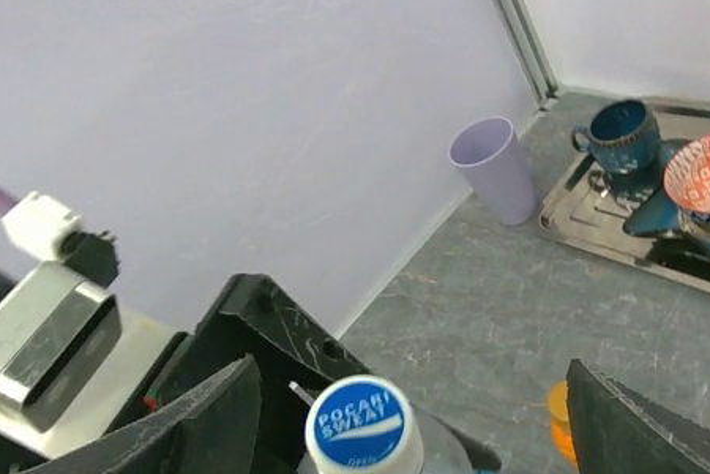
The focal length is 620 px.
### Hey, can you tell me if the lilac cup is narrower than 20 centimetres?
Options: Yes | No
Yes

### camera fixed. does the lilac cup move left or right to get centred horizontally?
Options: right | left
left

